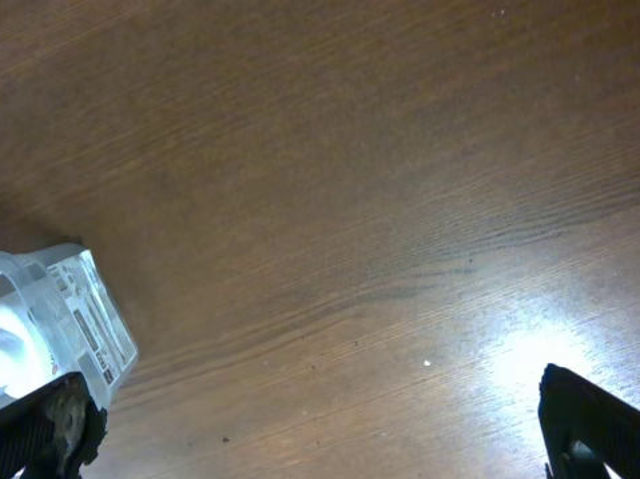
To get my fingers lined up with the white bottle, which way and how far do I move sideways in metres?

left 0.167 meters

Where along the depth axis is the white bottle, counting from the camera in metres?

0.245 meters

